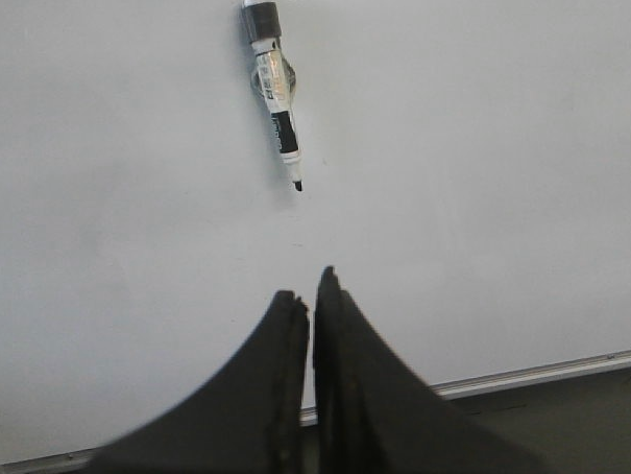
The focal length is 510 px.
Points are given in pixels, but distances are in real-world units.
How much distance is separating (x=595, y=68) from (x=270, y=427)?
0.403 meters

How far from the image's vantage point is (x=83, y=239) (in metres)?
0.384

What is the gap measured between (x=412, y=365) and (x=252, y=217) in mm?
198

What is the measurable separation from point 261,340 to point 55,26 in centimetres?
31.8

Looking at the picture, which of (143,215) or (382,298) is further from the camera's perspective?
(382,298)

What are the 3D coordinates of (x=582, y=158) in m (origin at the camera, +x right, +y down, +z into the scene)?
(0.209, -0.062, 0.401)

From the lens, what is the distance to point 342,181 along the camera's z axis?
0.389m

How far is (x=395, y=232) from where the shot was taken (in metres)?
0.410

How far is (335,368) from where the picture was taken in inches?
3.57

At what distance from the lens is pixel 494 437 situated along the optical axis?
0.212ft

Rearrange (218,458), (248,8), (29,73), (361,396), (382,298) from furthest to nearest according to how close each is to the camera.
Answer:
(382,298) → (29,73) → (248,8) → (361,396) → (218,458)

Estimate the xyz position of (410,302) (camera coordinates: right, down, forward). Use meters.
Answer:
(0.080, 0.055, 0.437)

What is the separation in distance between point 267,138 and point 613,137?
267 millimetres

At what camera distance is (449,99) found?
0.373 m

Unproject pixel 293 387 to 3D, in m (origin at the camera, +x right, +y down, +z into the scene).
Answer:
(-0.004, 0.026, 0.090)

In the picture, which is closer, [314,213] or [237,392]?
[237,392]

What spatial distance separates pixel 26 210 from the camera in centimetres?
37.1

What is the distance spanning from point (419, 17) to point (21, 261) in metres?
0.339

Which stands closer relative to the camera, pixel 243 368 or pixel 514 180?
pixel 243 368

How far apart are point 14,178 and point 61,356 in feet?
0.490

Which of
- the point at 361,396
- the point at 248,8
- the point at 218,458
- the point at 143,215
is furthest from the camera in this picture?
the point at 143,215

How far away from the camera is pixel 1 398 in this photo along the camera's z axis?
1.400 ft

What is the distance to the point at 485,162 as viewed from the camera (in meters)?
0.395
